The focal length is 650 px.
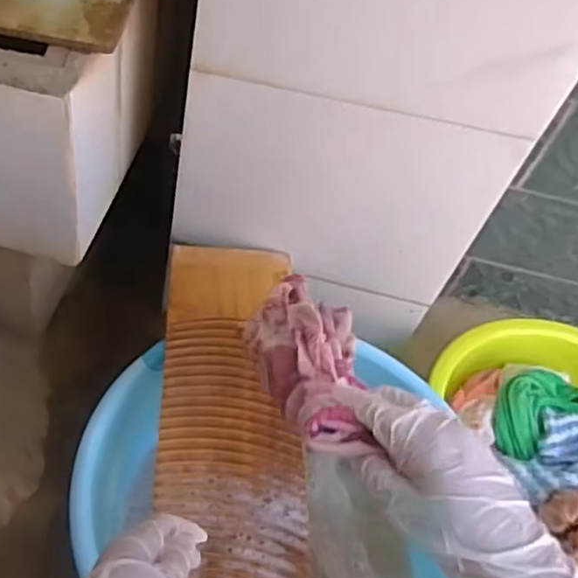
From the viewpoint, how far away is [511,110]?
0.69 meters

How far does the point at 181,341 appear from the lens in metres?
0.76

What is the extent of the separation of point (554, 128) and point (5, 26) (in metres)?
0.66

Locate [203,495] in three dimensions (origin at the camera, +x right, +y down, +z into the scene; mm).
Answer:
(-94, 206, 656)

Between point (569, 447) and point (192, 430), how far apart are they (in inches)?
18.72

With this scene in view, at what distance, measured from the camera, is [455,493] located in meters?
0.37

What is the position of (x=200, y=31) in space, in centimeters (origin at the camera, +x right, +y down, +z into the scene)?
(-9.6, -26.3, 64.4)

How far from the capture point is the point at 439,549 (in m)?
0.37

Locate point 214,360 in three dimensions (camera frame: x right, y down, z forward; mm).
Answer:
(-95, 82, 752)

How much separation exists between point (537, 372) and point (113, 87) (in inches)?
26.52

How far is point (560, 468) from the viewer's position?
2.885ft

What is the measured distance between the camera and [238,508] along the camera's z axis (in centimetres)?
65.8

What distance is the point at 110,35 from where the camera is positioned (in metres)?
0.61

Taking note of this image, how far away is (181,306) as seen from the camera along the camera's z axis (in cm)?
78.6

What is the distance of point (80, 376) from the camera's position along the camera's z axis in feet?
3.10
